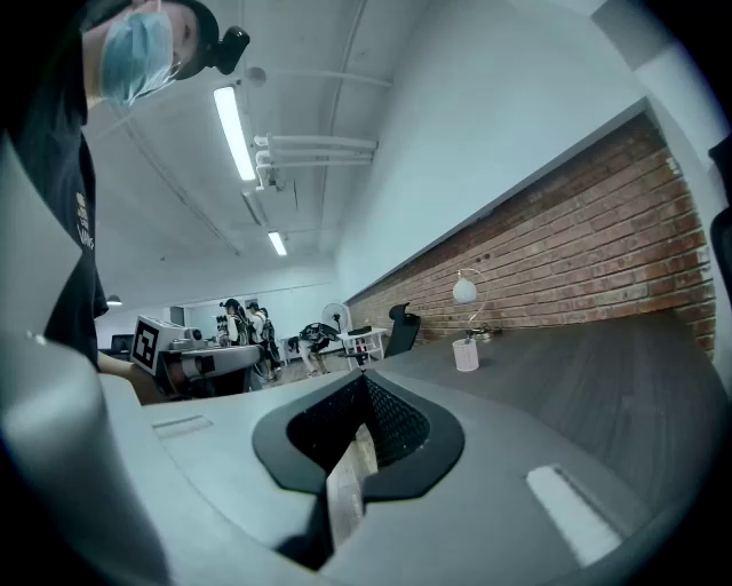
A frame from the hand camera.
Q1. How far is point <374, 341> from me, looking through this camera, in mm?
A1. 2381 millimeters

Q2. Depth-wise, point <431, 270> or point <445, 357>: which comes first?
A2. point <445, 357>

Q3. Estimate the distance between the camera and point <321, 229>. [mm]
A3. 3860 millimeters

Q4. Which is further into the scene, point <458, 159> or point <471, 381>?
A4. point <458, 159>

Q5. Estimate the camera's range to point <512, 340>. [mm]
A5. 641 millimeters

